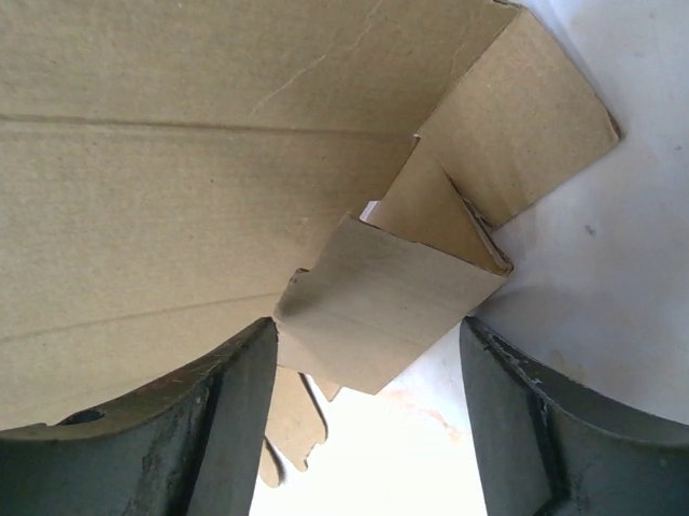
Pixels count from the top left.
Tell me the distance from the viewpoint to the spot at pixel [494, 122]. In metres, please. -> 0.125 m.
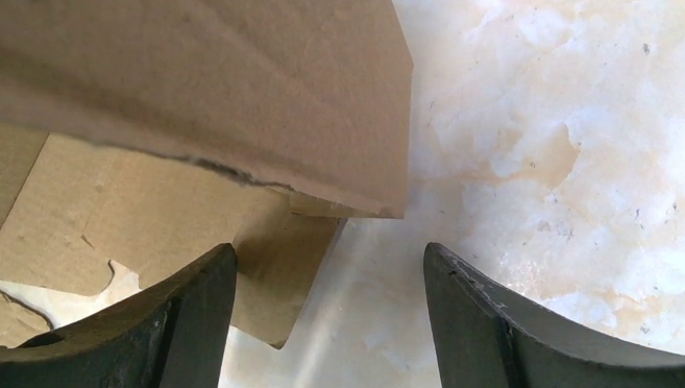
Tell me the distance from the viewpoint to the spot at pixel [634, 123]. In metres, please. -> 0.145 m.
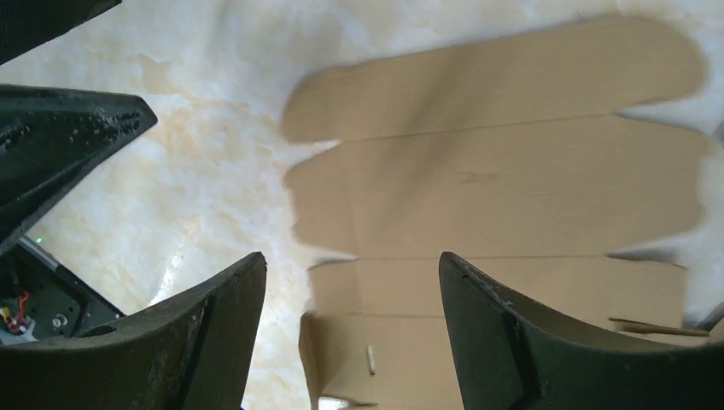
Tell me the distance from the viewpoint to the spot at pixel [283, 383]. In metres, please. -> 0.355 m.
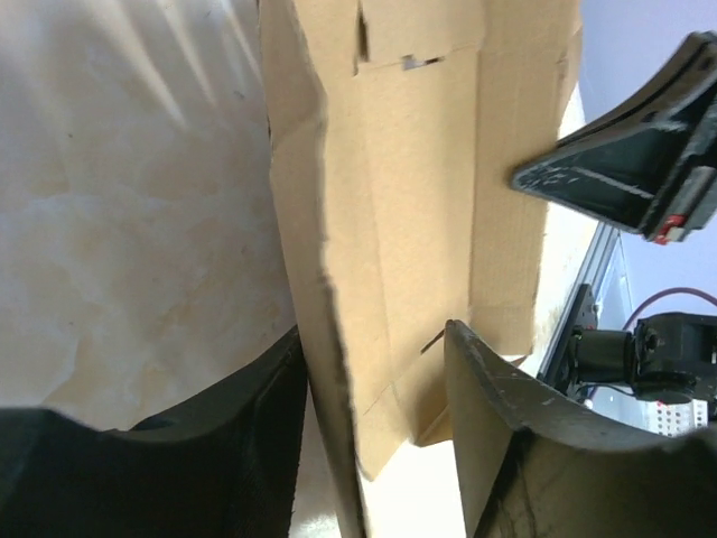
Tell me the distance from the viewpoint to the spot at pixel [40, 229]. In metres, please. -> 0.157 m.
